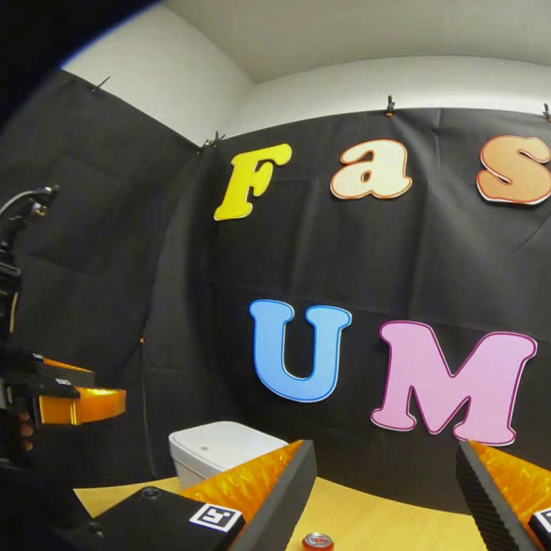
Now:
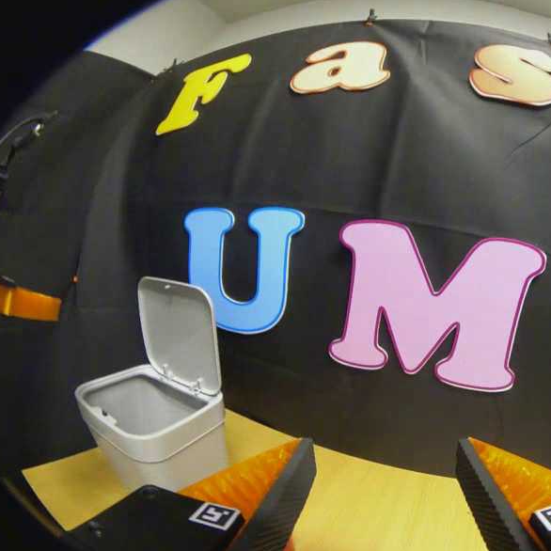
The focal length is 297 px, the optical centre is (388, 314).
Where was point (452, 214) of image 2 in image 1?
[464, 315]
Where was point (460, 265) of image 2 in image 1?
[470, 354]
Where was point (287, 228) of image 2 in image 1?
[338, 323]
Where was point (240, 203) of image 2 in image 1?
[298, 299]
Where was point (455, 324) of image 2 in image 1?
[468, 397]
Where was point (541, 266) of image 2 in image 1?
[533, 351]
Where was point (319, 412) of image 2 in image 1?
[361, 462]
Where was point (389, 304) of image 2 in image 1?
[417, 383]
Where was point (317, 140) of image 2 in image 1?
[357, 248]
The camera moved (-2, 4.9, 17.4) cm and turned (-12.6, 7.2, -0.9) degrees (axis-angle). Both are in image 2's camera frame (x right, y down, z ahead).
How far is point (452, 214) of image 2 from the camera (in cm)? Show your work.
Match in image 1: (464, 315)
Lens distortion: too large to triangulate
Depth by eye ≈ 47.0 cm
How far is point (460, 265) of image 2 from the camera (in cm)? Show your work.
Match in image 1: (470, 354)
Lens distortion: too large to triangulate
Depth by eye ≈ 47.8 cm
